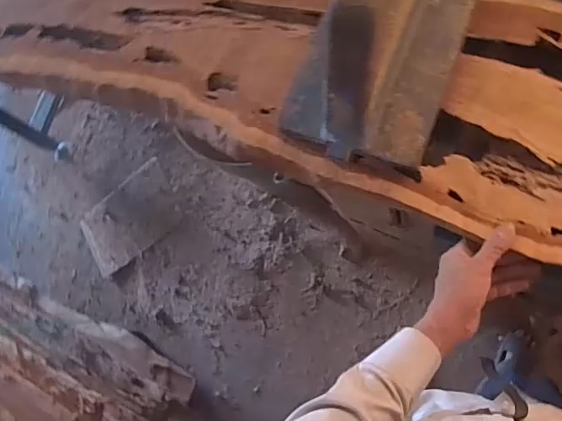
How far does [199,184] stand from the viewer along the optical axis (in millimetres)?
1694

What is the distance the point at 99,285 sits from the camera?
180.1 centimetres

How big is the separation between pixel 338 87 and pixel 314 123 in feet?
0.25

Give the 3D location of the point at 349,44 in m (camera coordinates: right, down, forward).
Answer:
(0.059, -0.164, 0.490)

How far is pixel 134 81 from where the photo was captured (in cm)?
72.5

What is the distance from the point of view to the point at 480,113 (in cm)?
59.3

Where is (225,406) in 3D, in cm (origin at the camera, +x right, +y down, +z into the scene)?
(-20.6, 61.4, 158.6)

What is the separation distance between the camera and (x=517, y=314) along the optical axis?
1.37 metres

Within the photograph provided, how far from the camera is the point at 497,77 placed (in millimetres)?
602

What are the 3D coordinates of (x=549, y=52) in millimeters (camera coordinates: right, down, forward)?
(337, -222, 595)

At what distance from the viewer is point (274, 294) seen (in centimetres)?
159.5

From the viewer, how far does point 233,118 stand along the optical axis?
26.43 inches

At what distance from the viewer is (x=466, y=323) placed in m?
0.52
